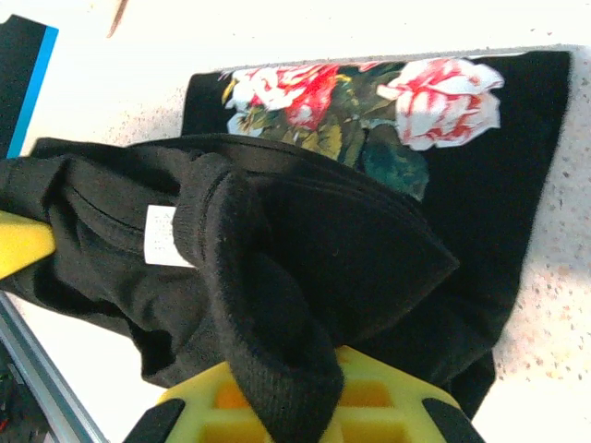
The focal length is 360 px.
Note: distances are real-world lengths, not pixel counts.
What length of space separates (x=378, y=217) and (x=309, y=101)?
13.6 cm

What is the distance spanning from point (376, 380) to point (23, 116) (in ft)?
2.417

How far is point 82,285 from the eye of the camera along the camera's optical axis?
193mm

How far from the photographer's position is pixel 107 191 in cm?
17.5

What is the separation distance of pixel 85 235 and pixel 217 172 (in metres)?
0.123

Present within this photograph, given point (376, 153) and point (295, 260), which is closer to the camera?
point (295, 260)

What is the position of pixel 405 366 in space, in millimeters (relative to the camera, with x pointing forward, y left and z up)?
(132, -40, -52)

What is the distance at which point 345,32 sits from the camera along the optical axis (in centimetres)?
24.8

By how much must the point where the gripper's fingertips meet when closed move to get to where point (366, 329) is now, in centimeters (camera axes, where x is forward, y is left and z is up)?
(1.2, -1.9, 0.4)

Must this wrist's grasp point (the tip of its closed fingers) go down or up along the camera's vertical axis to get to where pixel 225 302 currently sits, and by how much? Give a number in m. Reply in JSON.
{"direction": "up", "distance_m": 0.020}

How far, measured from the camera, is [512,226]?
0.166 meters

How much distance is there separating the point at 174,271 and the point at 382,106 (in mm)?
137

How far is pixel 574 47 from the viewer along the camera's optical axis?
173 mm

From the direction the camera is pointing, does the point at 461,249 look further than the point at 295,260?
Yes

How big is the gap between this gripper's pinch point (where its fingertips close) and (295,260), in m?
0.027

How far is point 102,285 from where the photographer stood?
0.182 metres

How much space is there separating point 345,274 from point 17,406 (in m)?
0.498

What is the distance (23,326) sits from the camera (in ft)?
1.512

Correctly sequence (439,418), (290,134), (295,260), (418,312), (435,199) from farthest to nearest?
(290,134) > (435,199) > (418,312) > (295,260) > (439,418)

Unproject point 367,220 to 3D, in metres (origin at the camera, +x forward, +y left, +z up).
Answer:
(0.109, -0.021, 0.002)

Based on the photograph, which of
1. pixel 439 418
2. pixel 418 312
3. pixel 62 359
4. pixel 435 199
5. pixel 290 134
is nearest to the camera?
pixel 439 418

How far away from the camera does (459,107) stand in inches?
6.85

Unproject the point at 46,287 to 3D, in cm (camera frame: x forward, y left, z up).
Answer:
(19.4, 13.6, -3.4)

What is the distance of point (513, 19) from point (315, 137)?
12.1 centimetres

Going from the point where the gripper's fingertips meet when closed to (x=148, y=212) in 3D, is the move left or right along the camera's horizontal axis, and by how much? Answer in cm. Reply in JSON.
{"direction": "left", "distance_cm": 6.9}

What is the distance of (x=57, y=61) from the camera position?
0.528m

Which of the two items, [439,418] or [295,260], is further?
[295,260]
